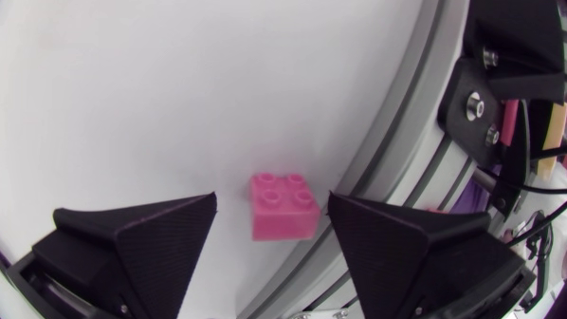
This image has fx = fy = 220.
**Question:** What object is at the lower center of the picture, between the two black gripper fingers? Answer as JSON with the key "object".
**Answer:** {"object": "pink toy brick"}

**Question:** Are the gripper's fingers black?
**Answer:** Yes, the gripper's fingers are black.

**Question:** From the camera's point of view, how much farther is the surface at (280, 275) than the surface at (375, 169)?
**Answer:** That's about 0.054 meters.

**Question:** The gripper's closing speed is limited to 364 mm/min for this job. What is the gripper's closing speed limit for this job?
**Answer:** The gripper's closing speed limit is 364 mm/min.

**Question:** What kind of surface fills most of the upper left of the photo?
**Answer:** It is a smooth, plain white surface, like a tabletop.

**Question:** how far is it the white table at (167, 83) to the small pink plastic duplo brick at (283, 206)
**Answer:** Best guess: 0.081 meters.

